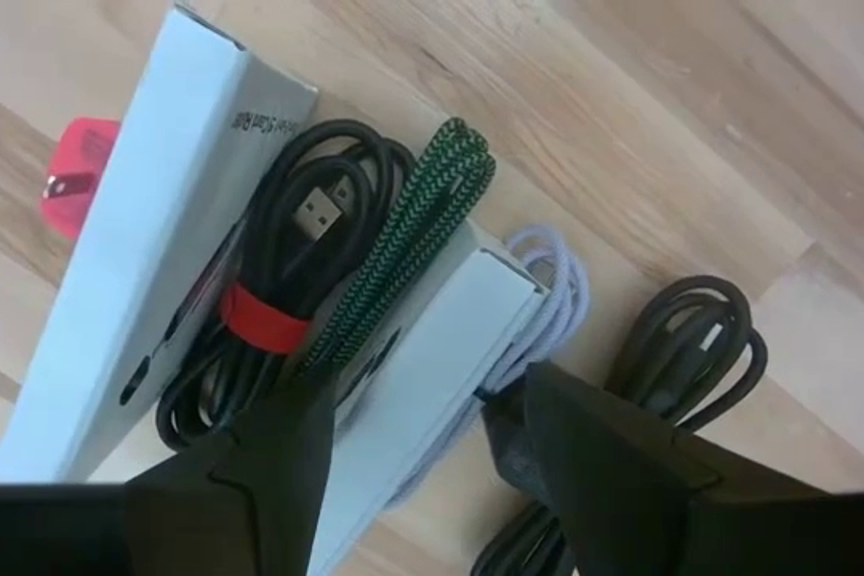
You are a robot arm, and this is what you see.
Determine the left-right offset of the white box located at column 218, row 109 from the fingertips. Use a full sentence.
The sideways correction needed to align the end effector with the white box located at column 218, row 109 is 38 mm to the left.

